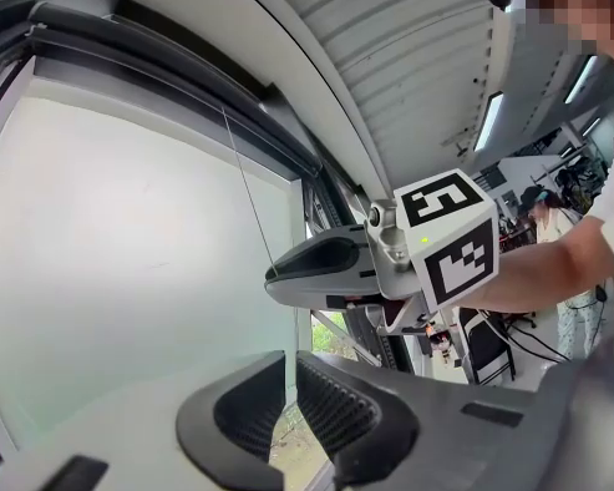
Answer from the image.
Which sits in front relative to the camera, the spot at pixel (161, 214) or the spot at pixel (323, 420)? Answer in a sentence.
The spot at pixel (323, 420) sits closer.

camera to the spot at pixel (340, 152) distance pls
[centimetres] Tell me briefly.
Depth: 173.7 cm.

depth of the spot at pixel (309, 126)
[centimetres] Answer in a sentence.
I'd say 134.4 cm.

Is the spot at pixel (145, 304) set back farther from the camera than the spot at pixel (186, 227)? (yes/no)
no

